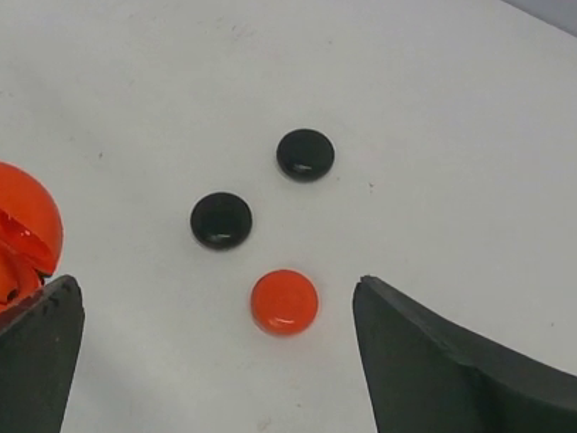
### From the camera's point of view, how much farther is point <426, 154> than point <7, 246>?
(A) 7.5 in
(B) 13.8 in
B

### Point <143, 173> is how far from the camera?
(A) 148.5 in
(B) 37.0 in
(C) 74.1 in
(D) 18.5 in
D

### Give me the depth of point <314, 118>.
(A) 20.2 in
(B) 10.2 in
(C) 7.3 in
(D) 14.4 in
A

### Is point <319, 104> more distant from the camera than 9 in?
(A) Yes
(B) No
A

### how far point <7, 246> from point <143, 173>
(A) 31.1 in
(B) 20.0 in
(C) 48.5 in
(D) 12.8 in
D

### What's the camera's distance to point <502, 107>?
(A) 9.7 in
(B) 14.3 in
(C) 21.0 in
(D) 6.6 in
C

